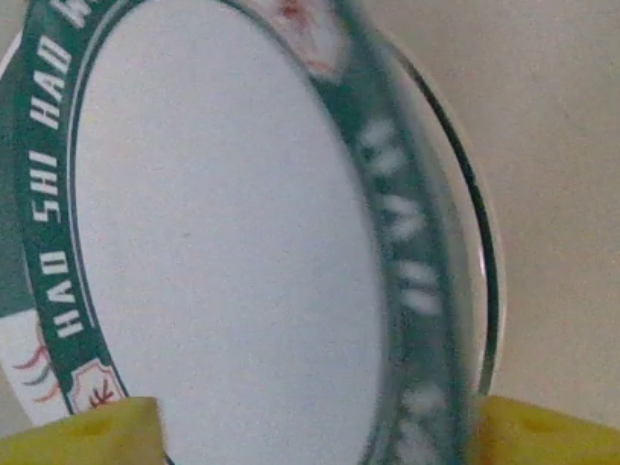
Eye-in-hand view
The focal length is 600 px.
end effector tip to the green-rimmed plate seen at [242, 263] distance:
0.082 metres
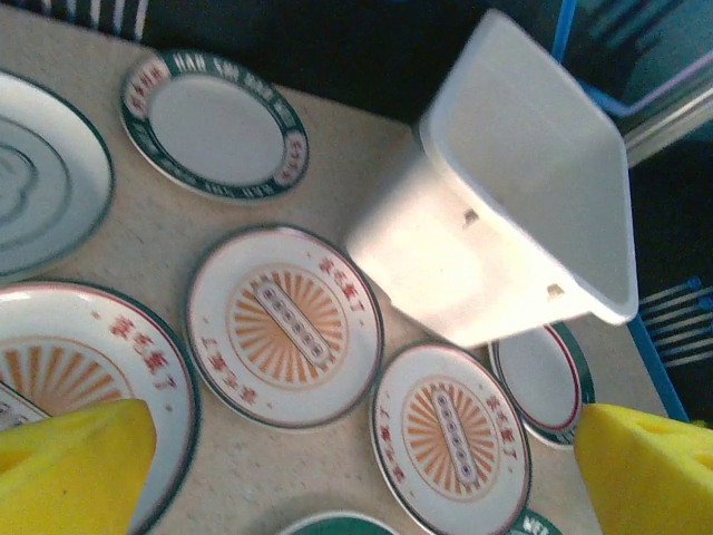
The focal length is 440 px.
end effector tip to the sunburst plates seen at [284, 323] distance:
0.283 metres
